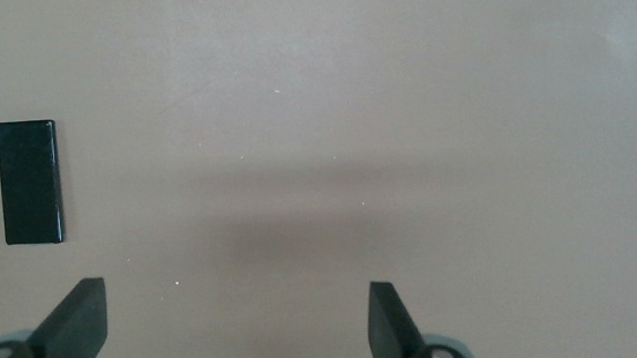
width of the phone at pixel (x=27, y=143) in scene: 7.5 cm
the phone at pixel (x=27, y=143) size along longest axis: 15.4 cm
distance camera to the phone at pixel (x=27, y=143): 55.6 cm
